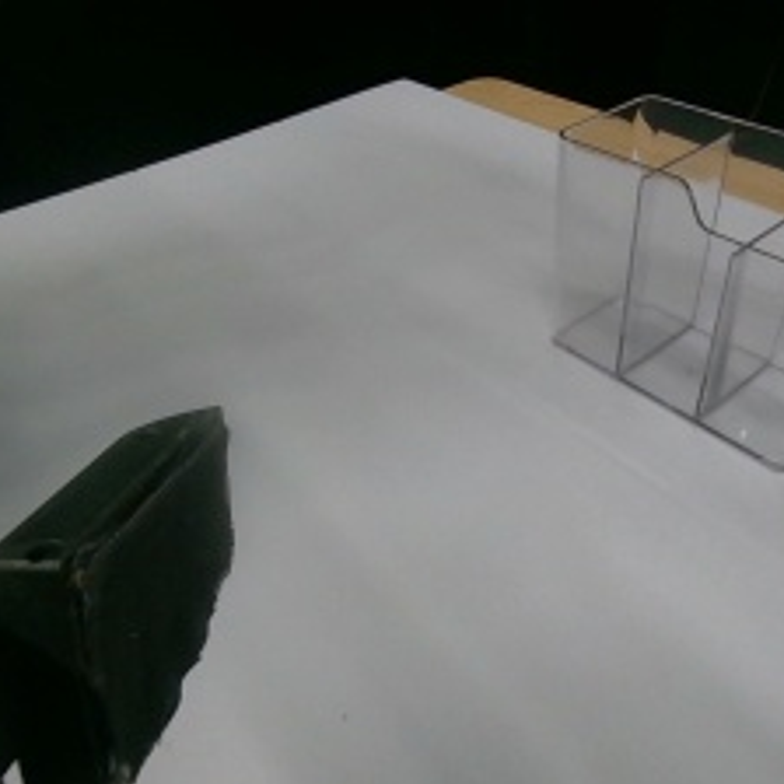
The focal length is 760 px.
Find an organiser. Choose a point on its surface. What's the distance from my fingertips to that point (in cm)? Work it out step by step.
Where the fingertips would meet: pixel (503, 463), depth ≈ 11.2 cm
Organiser: pixel (775, 208), depth ≈ 30.1 cm
Ahead = object depth - fingertip depth = 30.1 - 11.2 = 18.9 cm
Right of the fingertips ≈ 12.3 cm
Down from the fingertips ≈ -9.0 cm
Total distance = √(ahead² + right² + down²) = √(18.9² + 12.3² + (-9.0)²) = 24.3 cm
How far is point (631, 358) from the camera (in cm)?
32.8
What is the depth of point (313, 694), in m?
0.238
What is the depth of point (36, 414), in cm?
34.6
